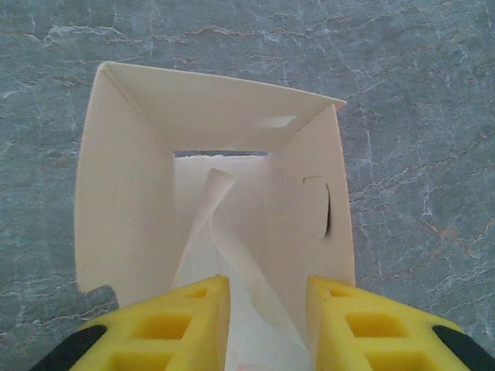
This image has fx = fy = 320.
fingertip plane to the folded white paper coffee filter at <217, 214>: 9.1 centimeters.
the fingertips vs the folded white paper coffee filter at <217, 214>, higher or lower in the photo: Lower.
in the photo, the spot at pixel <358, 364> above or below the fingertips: Below.
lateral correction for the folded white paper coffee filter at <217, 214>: Left.
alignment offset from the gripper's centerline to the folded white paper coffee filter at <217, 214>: Left by 3.0 centimeters and down by 3.5 centimeters.
